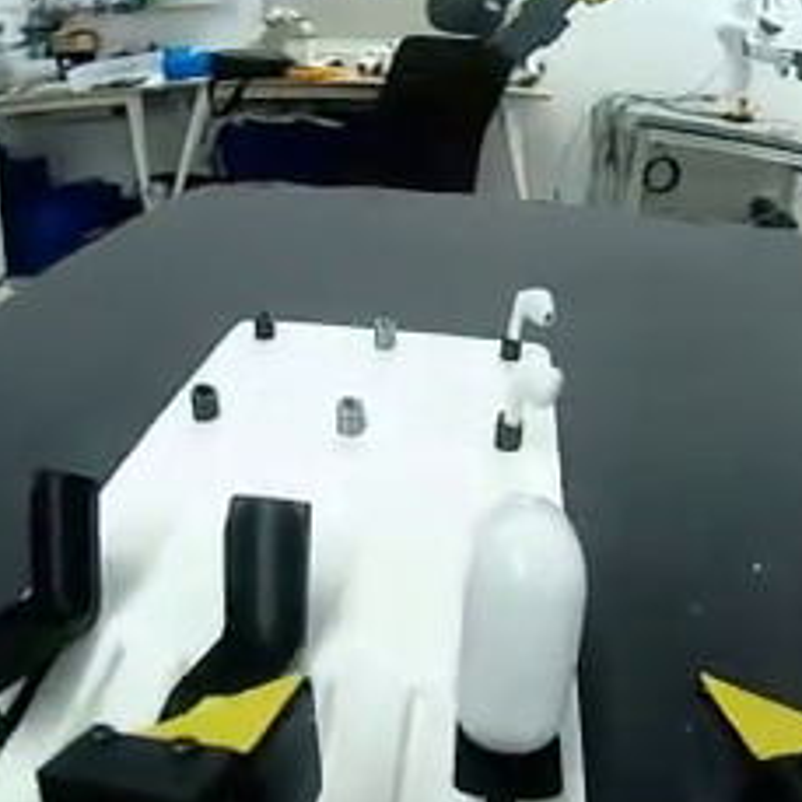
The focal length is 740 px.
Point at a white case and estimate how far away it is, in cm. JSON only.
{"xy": [516, 607], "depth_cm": 12.9}
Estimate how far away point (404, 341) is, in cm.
35.5
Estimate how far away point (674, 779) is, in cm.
16.5
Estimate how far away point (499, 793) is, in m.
0.124
